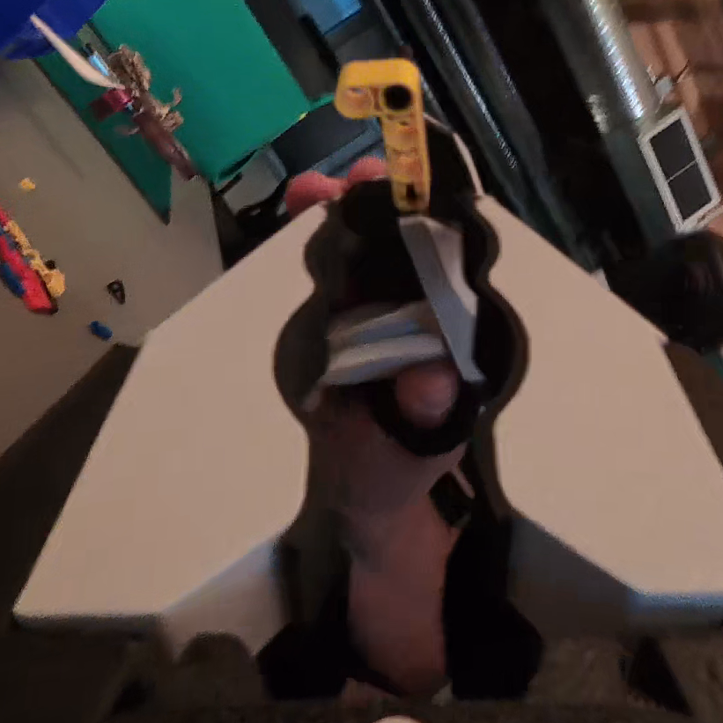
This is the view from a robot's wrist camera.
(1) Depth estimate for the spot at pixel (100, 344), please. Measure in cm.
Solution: 38.8 centimetres
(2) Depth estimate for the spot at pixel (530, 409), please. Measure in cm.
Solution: 8.5 centimetres
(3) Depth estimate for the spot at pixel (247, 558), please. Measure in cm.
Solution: 7.1 centimetres
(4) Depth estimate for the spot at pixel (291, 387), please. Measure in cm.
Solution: 9.6 centimetres
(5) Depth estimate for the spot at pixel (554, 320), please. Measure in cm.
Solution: 9.8 centimetres
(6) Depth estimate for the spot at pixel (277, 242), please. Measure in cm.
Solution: 11.6 centimetres
